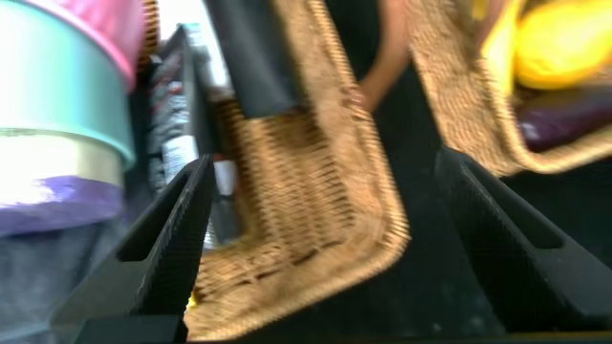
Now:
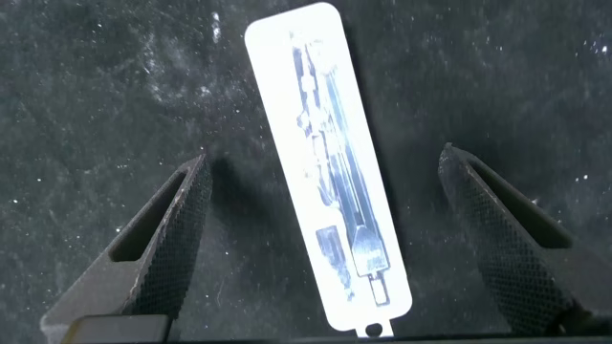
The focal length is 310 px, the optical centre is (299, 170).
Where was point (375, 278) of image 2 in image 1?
out of view
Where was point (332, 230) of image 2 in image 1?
out of view
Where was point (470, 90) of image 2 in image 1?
out of view
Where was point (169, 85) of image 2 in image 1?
out of view
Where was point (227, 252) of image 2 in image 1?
out of view
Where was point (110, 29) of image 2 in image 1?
out of view
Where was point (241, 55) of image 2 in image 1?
out of view
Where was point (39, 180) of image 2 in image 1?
out of view
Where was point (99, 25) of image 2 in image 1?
out of view
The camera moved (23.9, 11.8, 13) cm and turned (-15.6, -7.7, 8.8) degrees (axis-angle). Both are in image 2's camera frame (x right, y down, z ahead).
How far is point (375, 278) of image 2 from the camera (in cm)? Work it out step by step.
Match in image 1: out of view, so can't triangulate
Depth ≈ 12.6 cm
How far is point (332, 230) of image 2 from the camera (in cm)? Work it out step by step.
Match in image 1: out of view, so can't triangulate
Depth ≈ 12.5 cm
